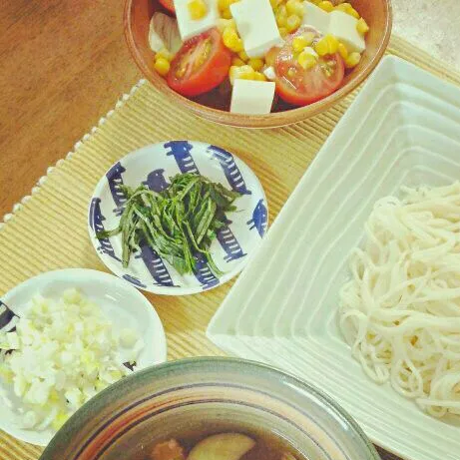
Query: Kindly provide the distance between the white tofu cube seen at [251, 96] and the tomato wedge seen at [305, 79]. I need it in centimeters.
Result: 3.2 centimeters
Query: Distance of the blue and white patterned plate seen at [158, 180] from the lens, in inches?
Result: 21.9 inches
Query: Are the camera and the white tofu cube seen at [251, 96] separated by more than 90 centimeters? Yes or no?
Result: no
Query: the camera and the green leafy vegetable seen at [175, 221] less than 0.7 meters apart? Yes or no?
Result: yes
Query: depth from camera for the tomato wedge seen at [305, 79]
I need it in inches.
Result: 21.4 inches
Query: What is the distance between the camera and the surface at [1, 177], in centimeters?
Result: 58.0 centimeters
